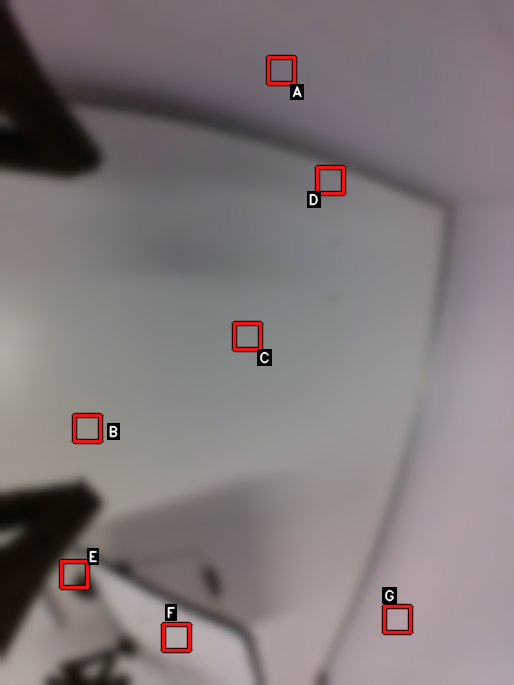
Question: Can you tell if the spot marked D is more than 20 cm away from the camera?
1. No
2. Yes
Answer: 2

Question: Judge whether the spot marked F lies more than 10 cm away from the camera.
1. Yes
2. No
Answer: 1

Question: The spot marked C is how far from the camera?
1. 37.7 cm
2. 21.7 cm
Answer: 1

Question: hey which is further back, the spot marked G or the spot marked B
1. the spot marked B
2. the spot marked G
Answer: 2

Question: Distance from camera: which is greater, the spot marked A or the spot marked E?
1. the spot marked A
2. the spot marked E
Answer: 2

